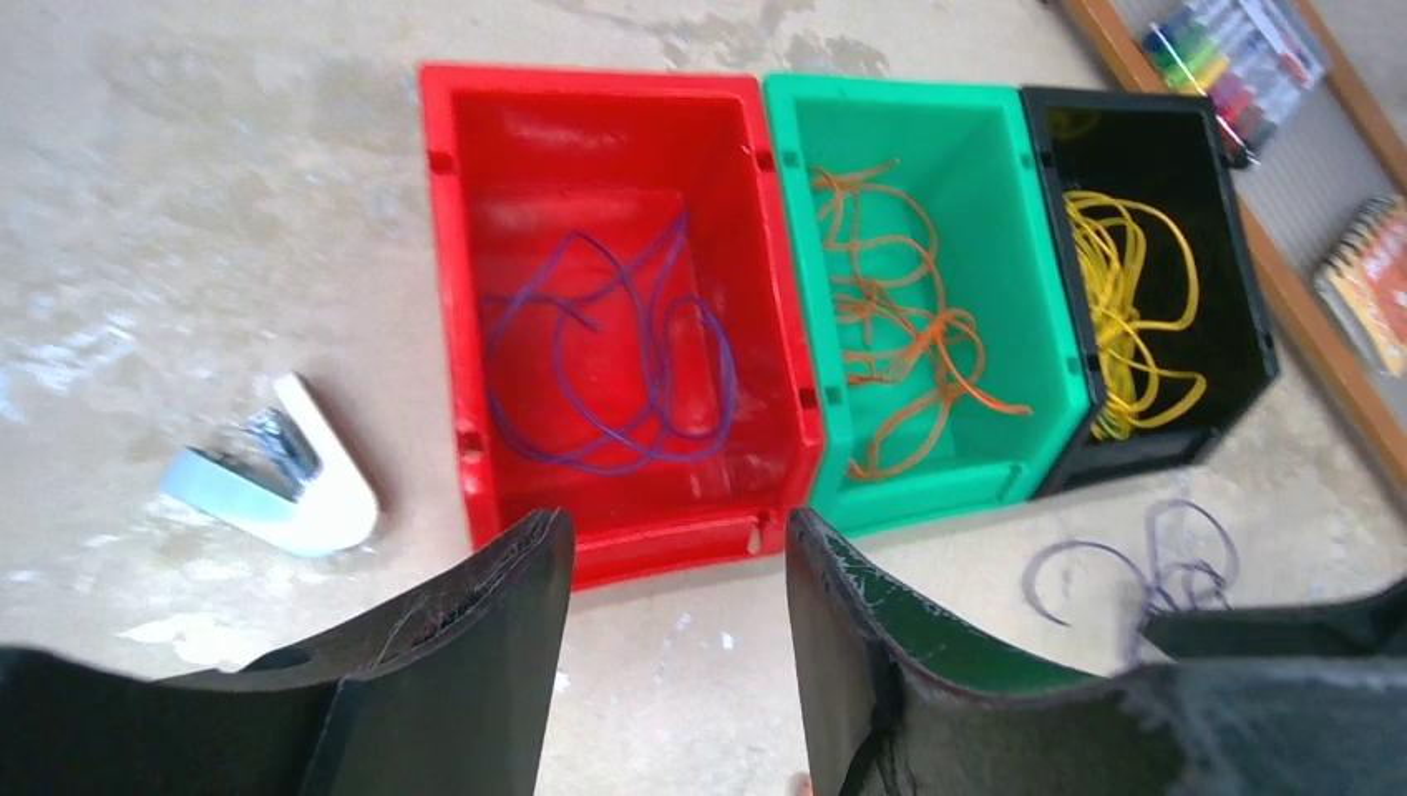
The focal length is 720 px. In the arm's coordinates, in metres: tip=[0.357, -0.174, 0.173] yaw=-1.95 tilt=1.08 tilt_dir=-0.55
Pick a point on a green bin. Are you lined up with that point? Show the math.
Green bin: pixel (851, 123)
Spot straight below the gripper: (592, 541)
Error right in the picture ≈ 0.095 m
Error up in the picture ≈ 0.169 m
Picture right, in the arm's axes = (cos(yaw), sin(yaw)) = (cos(-1.95), sin(-1.95)) = (-0.370, -0.929)
Picture up, in the arm's axes = (-sin(yaw), cos(yaw)) = (0.929, -0.370)
Move = error right · picture right + error up · picture up = 0.095 · (-0.370, -0.929) + 0.169 · (0.929, -0.370) = (0.122, -0.151) m
Target = tip + move = (0.357, -0.174) + (0.122, -0.151) = (0.479, -0.325) m
Distance to move = √(0.122² + (-0.151)²) = 0.194 m
Lined up (within 0.02 m)? 0.194 ≥ 0.02, so no
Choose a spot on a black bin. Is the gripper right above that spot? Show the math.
Black bin: pixel (1125, 145)
Spot straight below the gripper: (592, 541)
Error right in the picture ≈ 0.257 m
Error up in the picture ≈ 0.199 m
Picture right, in the arm's axes = (cos(yaw), sin(yaw)) = (cos(-1.95), sin(-1.95)) = (-0.370, -0.929)
Picture up, in the arm's axes = (-sin(yaw), cos(yaw)) = (0.929, -0.370)
Move = error right · picture right + error up · picture up = 0.257 · (-0.370, -0.929) + 0.199 · (0.929, -0.370) = (0.090, -0.312) m
Target = tip + move = (0.357, -0.174) + (0.090, -0.312) = (0.447, -0.486) m
Distance to move = √(0.090² + (-0.312)²) = 0.325 m
Lined up (within 0.02 m)? 0.325 ≥ 0.02, so no
